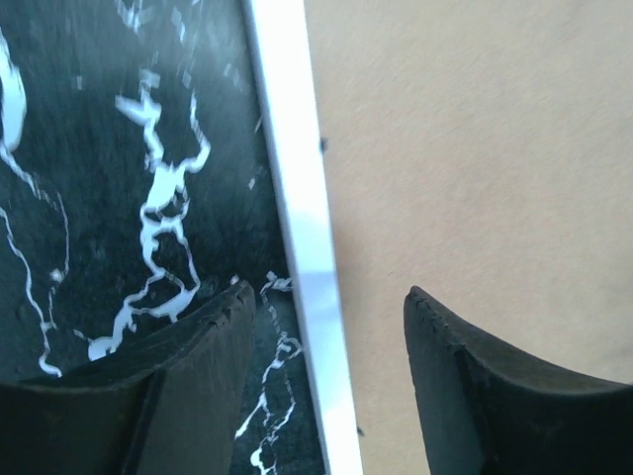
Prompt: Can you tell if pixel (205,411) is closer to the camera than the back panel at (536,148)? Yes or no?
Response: yes

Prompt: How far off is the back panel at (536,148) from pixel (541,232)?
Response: 4.1 centimetres

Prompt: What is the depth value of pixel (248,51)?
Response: 14.8 centimetres

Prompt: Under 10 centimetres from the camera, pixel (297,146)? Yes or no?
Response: no

